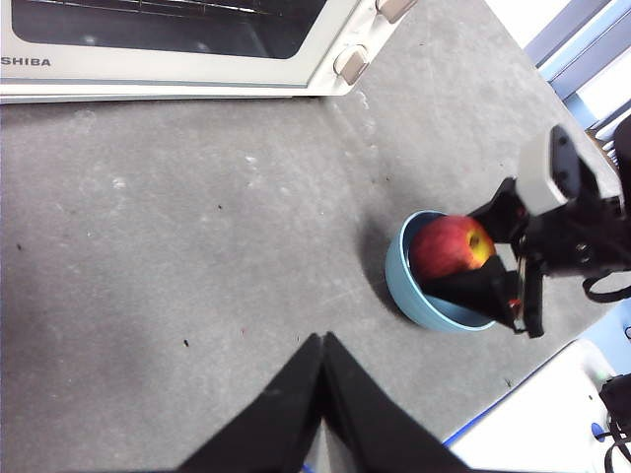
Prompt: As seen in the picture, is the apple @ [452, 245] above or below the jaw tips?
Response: Above

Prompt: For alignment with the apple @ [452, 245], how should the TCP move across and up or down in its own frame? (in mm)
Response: 111 mm to the right, 73 mm down

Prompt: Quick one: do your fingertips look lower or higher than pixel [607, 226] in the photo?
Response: Lower

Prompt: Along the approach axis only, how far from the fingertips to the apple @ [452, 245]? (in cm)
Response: About 25.7 cm

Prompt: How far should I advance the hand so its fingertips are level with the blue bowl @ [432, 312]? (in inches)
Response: About 8.7 in

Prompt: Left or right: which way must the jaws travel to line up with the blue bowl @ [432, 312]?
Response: Right

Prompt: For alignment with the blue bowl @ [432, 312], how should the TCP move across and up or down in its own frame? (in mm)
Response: 90 mm to the right, 119 mm down

